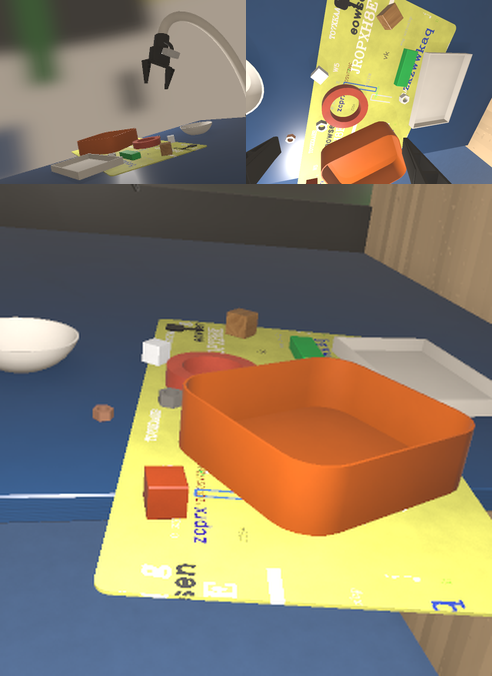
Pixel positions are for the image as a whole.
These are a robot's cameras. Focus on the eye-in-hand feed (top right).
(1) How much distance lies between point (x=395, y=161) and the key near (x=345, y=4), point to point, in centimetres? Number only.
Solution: 50.8
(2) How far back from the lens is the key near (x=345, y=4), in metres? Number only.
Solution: 0.266
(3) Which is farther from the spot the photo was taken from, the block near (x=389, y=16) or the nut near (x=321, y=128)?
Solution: nut
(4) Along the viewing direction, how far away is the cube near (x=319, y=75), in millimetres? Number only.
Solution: 283
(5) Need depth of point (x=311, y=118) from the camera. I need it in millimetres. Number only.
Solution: 343
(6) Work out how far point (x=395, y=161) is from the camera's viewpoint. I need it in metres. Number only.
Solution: 0.504
